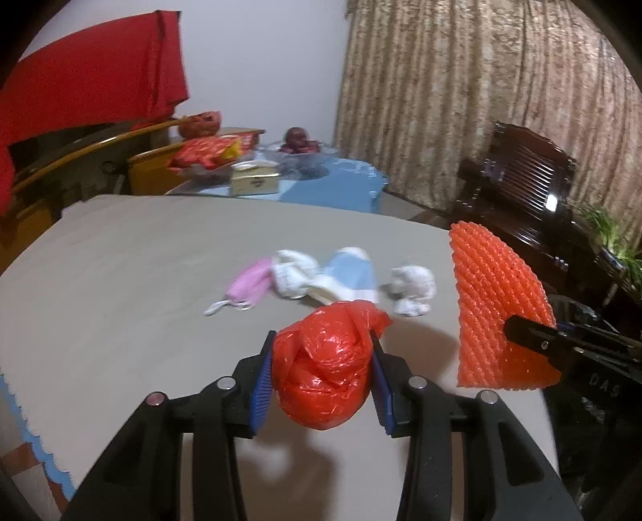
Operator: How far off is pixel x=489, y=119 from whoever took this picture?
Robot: About 129.3 cm
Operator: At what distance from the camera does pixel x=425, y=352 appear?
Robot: About 25.5 cm
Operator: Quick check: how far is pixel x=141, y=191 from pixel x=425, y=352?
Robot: About 129.8 cm
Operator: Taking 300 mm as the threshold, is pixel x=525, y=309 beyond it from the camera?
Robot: No
